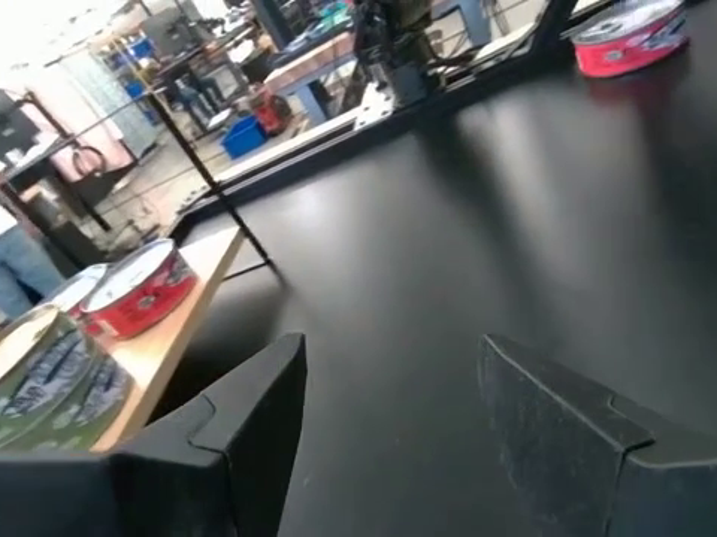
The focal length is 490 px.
How far into the scene is the spot at pixel (239, 172), counting from the camera? (in meters)
Answer:
0.710
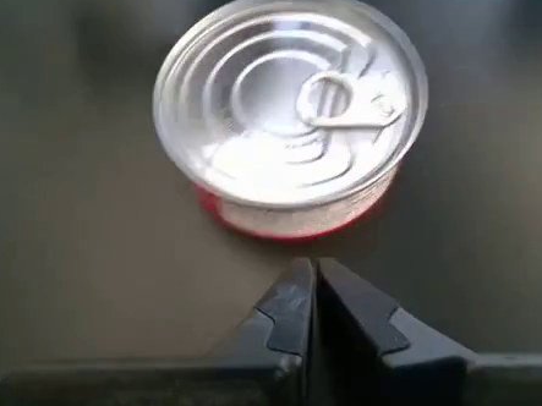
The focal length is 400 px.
How far into the scene is the spot at pixel (430, 140), counting from the camera? (in meters)
Answer:
0.152
